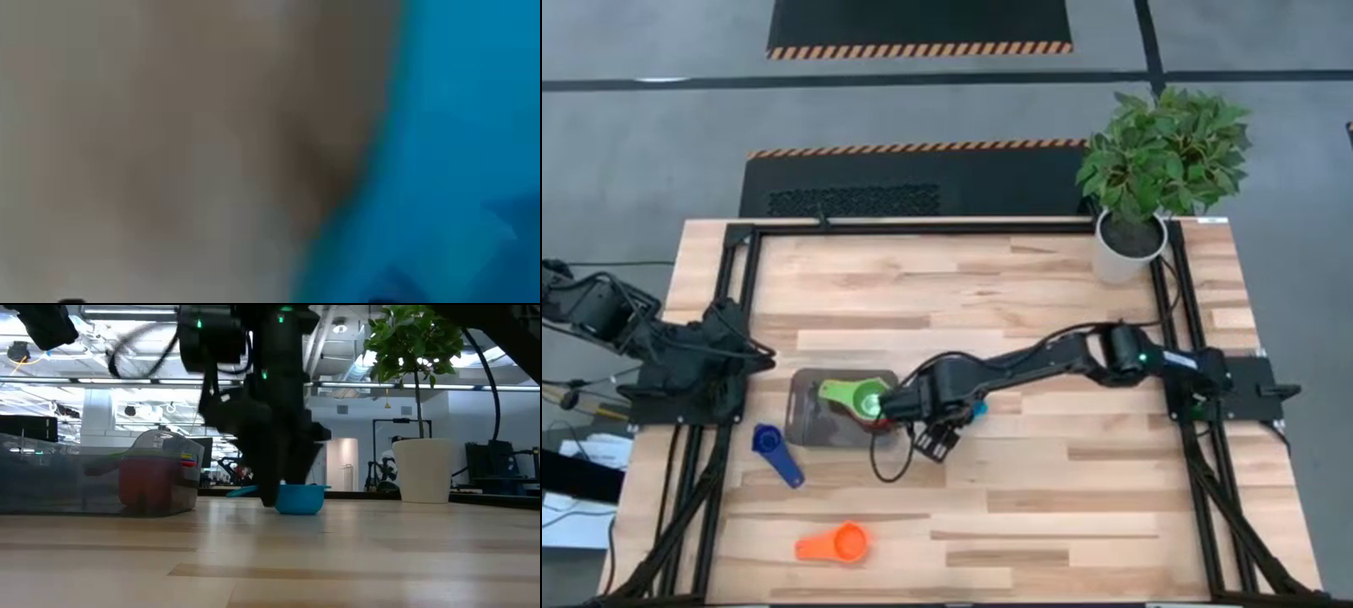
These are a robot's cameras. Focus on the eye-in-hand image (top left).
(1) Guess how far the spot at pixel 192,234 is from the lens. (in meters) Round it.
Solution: 0.12 m from the camera.
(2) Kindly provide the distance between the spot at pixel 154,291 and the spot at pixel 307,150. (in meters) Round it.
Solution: Around 0.04 m, point to point.
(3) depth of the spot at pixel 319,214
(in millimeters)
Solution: About 122 mm.
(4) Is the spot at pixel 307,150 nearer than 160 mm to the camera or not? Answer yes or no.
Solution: Yes
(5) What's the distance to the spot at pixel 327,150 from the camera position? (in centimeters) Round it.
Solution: 12 cm, roughly.
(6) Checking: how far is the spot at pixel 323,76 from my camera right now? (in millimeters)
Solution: Roughly 116 mm from the viewpoint.
